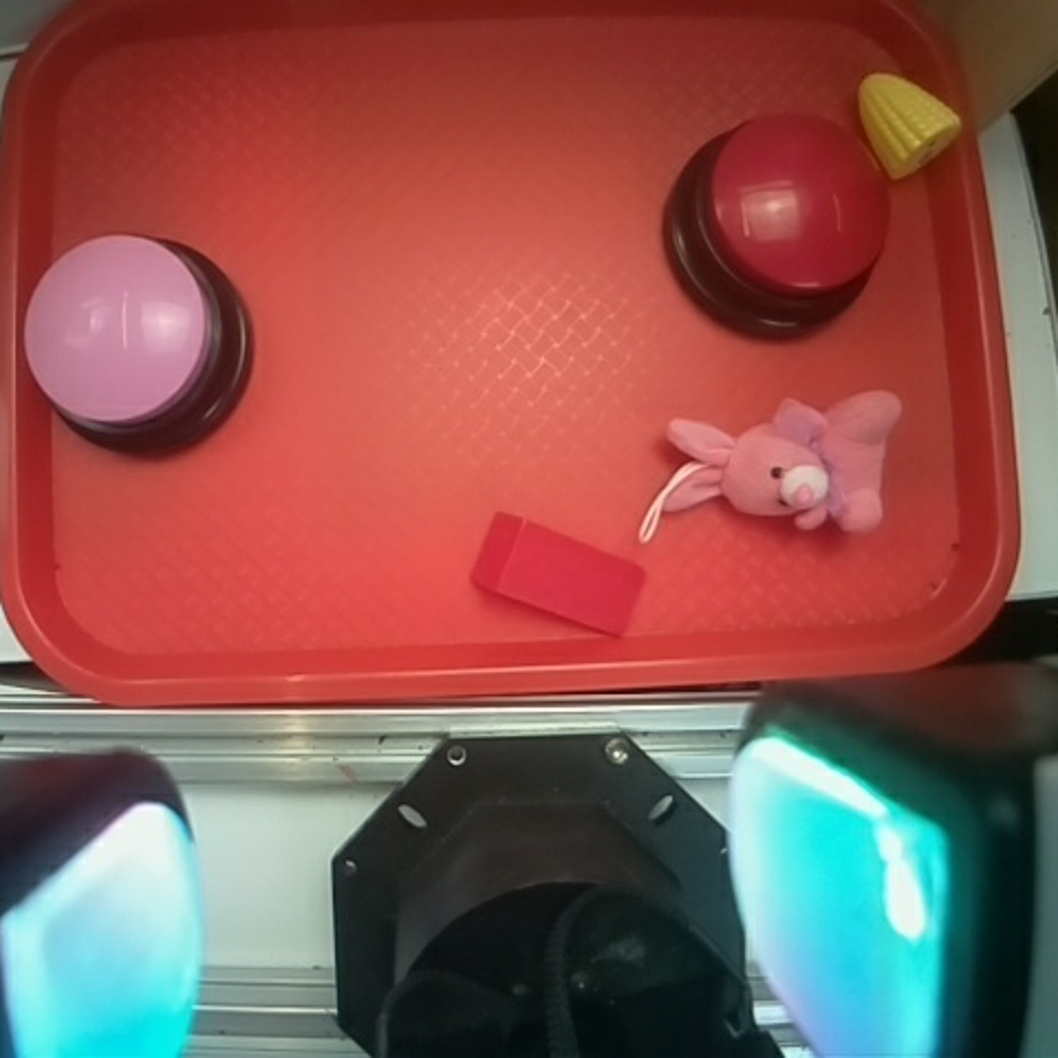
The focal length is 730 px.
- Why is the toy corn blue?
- It isn't blue; it's yellow.
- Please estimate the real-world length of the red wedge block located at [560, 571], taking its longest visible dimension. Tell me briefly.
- A ruler laid along the red wedge block located at [560, 571] would read about 6.5 cm.
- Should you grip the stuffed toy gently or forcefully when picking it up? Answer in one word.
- Gently
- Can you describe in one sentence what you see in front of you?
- I see a tray holding two dome-shaped buttons on dark bases, a small plush rabbit, a rectangular block and a yellow toy piece of corn, with parts of my gripper at the bottom of the view.
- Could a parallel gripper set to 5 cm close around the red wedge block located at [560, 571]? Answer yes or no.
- Yes
